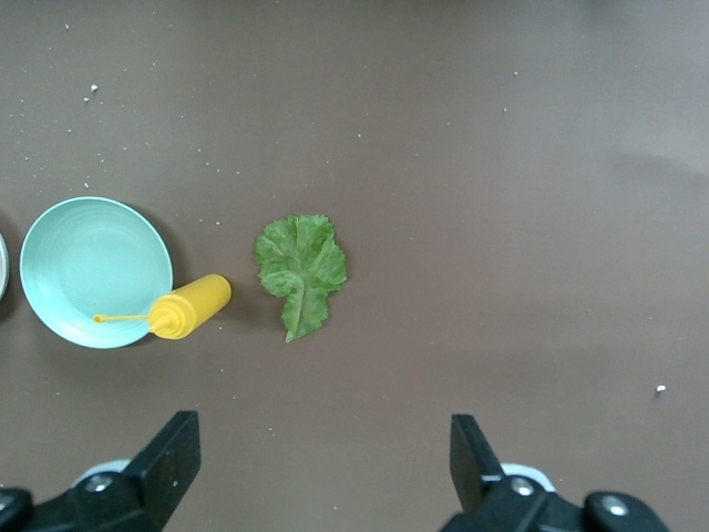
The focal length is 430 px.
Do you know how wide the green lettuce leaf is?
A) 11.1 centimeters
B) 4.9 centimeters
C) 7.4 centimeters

A

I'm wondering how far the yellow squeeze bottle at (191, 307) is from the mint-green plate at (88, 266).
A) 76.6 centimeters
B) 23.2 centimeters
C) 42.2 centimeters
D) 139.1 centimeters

B

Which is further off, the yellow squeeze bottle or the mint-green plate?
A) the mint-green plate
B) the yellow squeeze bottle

A

